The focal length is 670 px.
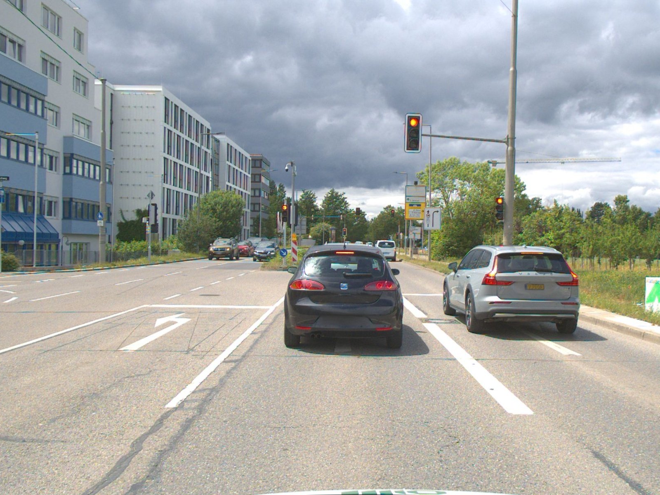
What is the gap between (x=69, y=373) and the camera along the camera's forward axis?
779cm

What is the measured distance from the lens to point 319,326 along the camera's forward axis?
360 inches

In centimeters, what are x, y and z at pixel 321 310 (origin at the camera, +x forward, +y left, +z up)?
(910, 11, -82)

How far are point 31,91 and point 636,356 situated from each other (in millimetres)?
51355

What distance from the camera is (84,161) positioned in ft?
200

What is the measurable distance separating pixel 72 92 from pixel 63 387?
58450 millimetres

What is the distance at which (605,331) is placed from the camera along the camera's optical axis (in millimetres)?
11624

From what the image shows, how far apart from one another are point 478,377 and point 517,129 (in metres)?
19.4

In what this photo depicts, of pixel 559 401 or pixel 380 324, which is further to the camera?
pixel 380 324

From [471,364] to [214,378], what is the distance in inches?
128

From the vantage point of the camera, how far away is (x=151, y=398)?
21.6 feet

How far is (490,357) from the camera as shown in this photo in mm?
8897

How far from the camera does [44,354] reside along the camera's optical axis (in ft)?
29.8

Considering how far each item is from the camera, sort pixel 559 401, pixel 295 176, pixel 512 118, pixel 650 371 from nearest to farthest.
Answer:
pixel 559 401 → pixel 650 371 → pixel 512 118 → pixel 295 176

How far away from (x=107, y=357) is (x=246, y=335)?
2540mm

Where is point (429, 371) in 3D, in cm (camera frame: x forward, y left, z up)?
(795, -119, -142)

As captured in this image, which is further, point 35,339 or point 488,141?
point 488,141

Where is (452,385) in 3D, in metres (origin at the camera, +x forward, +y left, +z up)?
(7.19, -1.33, -1.43)

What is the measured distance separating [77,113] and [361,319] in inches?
2295

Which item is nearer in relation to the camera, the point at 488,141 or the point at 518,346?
the point at 518,346

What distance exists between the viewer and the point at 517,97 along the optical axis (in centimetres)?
2533

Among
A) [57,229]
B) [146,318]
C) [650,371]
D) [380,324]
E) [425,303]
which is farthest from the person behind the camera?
[57,229]

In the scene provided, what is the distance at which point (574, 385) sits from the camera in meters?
7.21
